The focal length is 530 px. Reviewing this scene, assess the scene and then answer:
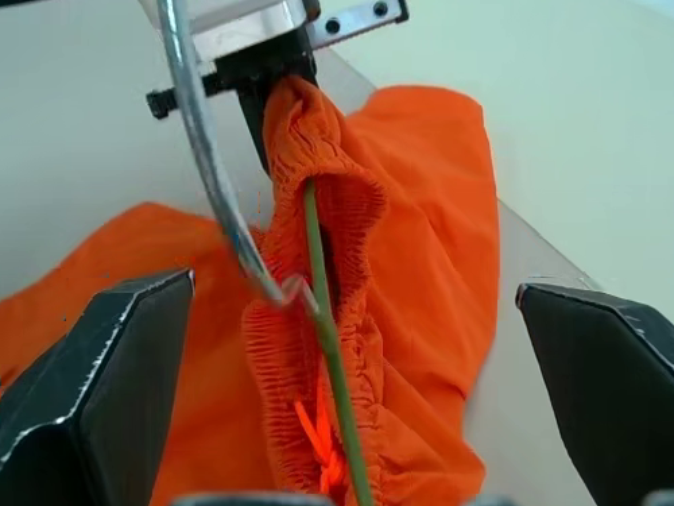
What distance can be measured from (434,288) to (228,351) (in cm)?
9.8

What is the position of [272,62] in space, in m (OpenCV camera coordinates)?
(-0.024, -0.071, 0.198)

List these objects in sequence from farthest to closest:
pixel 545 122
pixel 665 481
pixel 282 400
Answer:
pixel 545 122, pixel 282 400, pixel 665 481

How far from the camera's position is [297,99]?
20.5cm

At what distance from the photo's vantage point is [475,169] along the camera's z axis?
341mm

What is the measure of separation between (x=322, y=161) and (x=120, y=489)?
0.405ft

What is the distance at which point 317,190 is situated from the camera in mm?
177

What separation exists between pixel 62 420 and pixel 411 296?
197 mm

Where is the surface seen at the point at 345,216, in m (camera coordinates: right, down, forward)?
(0.003, -0.012, 0.181)

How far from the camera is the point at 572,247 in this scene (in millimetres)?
331

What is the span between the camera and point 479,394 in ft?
0.850

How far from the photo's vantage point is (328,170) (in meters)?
0.172

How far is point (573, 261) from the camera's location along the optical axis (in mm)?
325

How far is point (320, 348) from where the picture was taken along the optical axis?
0.165 meters

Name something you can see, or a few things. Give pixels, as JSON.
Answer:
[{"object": "hanger", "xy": [333, 350]}]

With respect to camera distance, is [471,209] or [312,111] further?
[471,209]

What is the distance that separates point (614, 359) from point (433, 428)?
131mm

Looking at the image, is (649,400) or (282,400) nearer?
(649,400)
